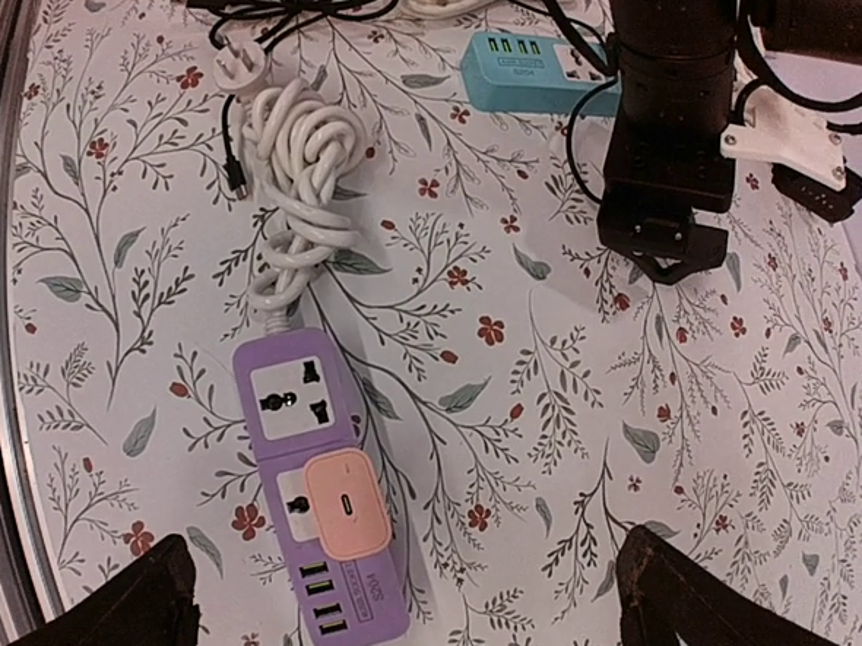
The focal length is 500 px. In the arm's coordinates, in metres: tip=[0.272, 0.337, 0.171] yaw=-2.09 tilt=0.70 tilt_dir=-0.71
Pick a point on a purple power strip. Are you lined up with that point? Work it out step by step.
Purple power strip: at (354, 610)
Where the gripper would land if lowered vertically: (369, 507)
Offset right in the picture ≈ -0.004 m
Offset up in the picture ≈ -0.057 m
Picture right, in the arm's axes = (cos(yaw), sin(yaw)) = (cos(-2.09), sin(-2.09)) = (-0.496, -0.868)
Picture up, in the arm's axes = (-sin(yaw), cos(yaw)) = (0.868, -0.496)
Move = offset right * picture right + offset up * picture up = -0.004 * (-0.496, -0.868) + (-0.057) * (0.868, -0.496) = (-0.047, 0.032) m
Target = tip + move = (0.272, 0.337) + (-0.047, 0.032) = (0.225, 0.369) m
Length of the move = sqrt((-0.047)^2 + 0.032^2) = 0.057 m
Lined up (within 0.02 m)? 0.057 >= 0.02, so no
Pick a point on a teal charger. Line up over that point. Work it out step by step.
Teal charger: at (512, 70)
Where the gripper would land if lowered vertically: (369, 507)
Offset right in the picture ≈ 0.097 m
Offset up in the picture ≈ 0.249 m
Picture right, in the arm's axes = (cos(yaw), sin(yaw)) = (cos(-2.09), sin(-2.09)) = (-0.496, -0.868)
Picture up, in the arm's axes = (-sin(yaw), cos(yaw)) = (0.868, -0.496)
Move = offset right * picture right + offset up * picture up = 0.097 * (-0.496, -0.868) + 0.249 * (0.868, -0.496) = (0.168, -0.208) m
Target = tip + move = (0.272, 0.337) + (0.168, -0.208) = (0.440, 0.129) m
Length of the move = sqrt(0.168^2 + (-0.208)^2) = 0.267 m
Lined up to begin with (within 0.02 m)? 0.267 >= 0.02, so no
